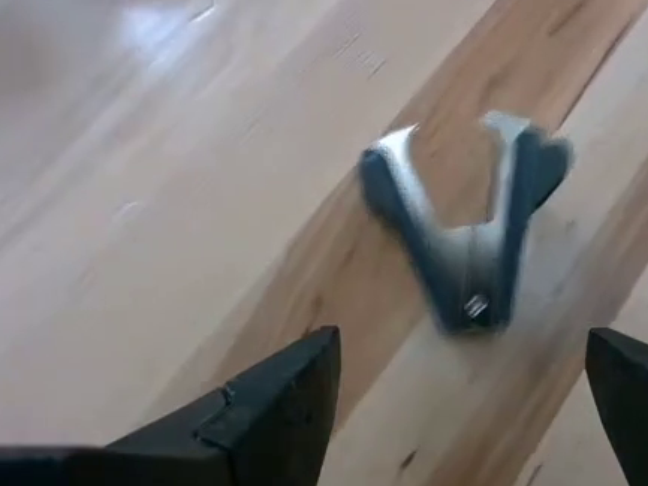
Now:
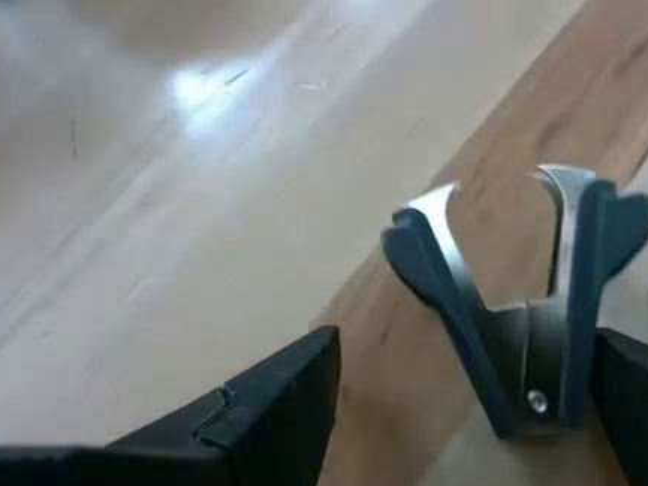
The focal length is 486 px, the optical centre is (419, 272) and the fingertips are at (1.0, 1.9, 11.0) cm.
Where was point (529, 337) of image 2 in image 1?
[471, 253]
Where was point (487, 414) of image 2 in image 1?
[436, 319]
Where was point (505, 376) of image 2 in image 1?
[451, 286]
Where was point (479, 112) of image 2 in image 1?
[434, 60]
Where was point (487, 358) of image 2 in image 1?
[437, 272]
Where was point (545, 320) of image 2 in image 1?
[485, 240]
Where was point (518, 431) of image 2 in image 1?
[462, 329]
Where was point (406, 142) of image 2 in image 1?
[368, 85]
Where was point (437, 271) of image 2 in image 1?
[399, 201]
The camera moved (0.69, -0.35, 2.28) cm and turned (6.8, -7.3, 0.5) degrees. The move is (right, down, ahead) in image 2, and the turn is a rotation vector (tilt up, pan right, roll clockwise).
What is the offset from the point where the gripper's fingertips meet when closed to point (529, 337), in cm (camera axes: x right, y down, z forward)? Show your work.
Same point in image 1: (471, 253)
Lens distortion: small
With the camera's turn undone = (471, 253) rotated by (-6.8, 7.3, -0.5) degrees = (535, 310)
Shift in y = 310 − 337 = -27 px
Pixels from centre = 310 − 272 = 38 px
Depth = (focal length × move down − pixels from centre × move ahead) / shift = (486 × (-0.35) − 38 × 2.28) / (-27) = (-170.1 − 86.64) / (-27) = -256.74 / (-27) = 9.5 cm
Right of the camera = (x − centre x) × depth / focal length = (529 − 419) × 9.5 / 486 = 2.2 cm
Down from the camera = (y − centre y) × depth / focal length = (337 − 272) × 9.5 / 486 = 1.3 cm
Offset = (right, down, depth) − fingertips = (2.2, 1.3, 9.5) − (1.0, 1.9, 11.0) = (1.2, -0.6, -1.5) cm
Would the fingertips close on that exact spot? maybe
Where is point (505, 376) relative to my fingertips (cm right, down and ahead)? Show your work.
Same point in image 1: (451, 286)
Lens distortion: small
With the camera's turn undone = (451, 286) rotated by (-6.8, 7.3, -0.5) degrees = (515, 344)
Shift in y = 344 − 376 = -32 px
Pixels from centre = 344 − 272 = 72 px
Depth = (focal length × move down − pixels from centre × move ahead) / shift = (486 × (-0.35) − 72 × 2.28) / (-32) = (-170.1 − 164.16) / (-32) = -334.26 / (-32) = 10.4 cm
Right of the camera = (x − centre x) × depth / focal length = (505 − 419) × 10.4 / 486 = 1.8 cm
Down from the camera = (y − centre y) × depth / focal length = (376 − 272) × 10.4 / 486 = 2.2 cm
Offset = (right, down, depth) − fingertips = (1.8, 2.2, 10.4) − (1.0, 1.9, 11.0) = (0.8, 0.3, -0.6) cm
Would the fingertips close on that exact spot? yes
